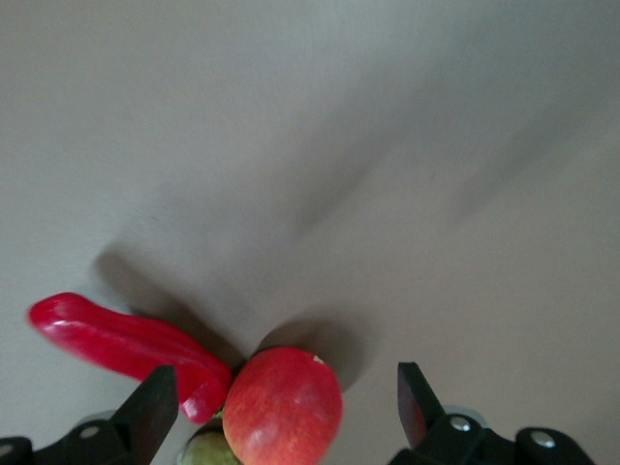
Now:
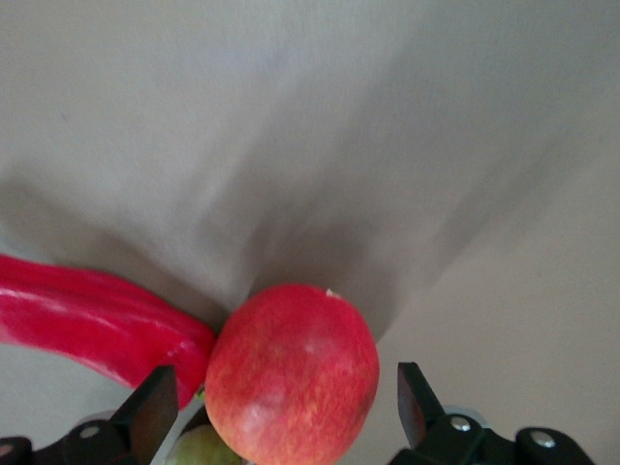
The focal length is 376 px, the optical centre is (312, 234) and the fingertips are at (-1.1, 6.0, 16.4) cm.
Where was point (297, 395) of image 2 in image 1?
[286, 431]
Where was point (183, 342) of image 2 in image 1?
[212, 378]
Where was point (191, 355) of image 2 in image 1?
[216, 387]
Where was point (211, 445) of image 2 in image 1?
[218, 449]
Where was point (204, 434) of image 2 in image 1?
[212, 439]
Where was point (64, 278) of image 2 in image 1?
[138, 326]
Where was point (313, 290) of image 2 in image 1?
[305, 355]
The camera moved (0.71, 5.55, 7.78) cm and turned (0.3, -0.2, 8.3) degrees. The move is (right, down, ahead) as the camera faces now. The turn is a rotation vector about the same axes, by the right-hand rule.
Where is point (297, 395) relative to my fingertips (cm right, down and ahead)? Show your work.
Match in image 1: (286, 431)
Lens distortion: small
Without the rotation = (286, 431) rotated by (-0.3, 0.2, -8.3) degrees = (316, 435)
Disparity in y = 435 − 395 = 40 px
Pixels from centre = 435 − 234 = 201 px
Depth = (focal length × move down − pixels from centre × move ahead) ÷ disparity = (376 × 5.55 − 201 × 7.78) ÷ 40 = (2086.8 − 1563.78) ÷ 40 = 523.02 ÷ 40 = 13.1 cm
Right of the camera = (x − centre x) × depth ÷ focal length = (297 − 312) × 13.1 ÷ 376 = -0.5 cm
Down from the camera = (y − centre y) × depth ÷ focal length = (395 − 234) × 13.1 ÷ 376 = 5.6 cm
Offset = (right, down, depth) − fingertips = (-0.5, 5.6, 13.1) − (-1.1, 6.0, 16.4) = (0.6, -0.4, -3.3) cm
If I closed now, would that point be between the fingertips? maybe
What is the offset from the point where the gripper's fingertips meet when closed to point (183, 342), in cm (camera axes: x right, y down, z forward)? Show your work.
Match in image 1: (212, 378)
Lens distortion: small
Without the rotation = (212, 378) rotated by (-0.3, 0.2, -8.3) degrees = (235, 393)
Disparity in x = 235 − 183 = 52 px
Pixels from centre = 235 − 312 = -77 px
Depth = (focal length × move right − pixels from centre × move ahead) ÷ disparity = (376 × 0.71 − (-77) × 7.78) ÷ 52 = (266.96 − (-599.06)) ÷ 52 = 866.02 ÷ 52 = 16.7 cm
Right of the camera = (x − centre x) × depth ÷ focal length = (183 − 312) × 16.7 ÷ 376 = -5.7 cm
Down from the camera = (y − centre y) × depth ÷ focal length = (342 − 234) × 16.7 ÷ 376 = 4.8 cm
Offset = (right, down, depth) − fingertips = (-5.7, 4.8, 16.7) − (-1.1, 6.0, 16.4) = (-4.6, -1.2, 0.3) cm
If I closed now, would that point be between the fingertips? maybe
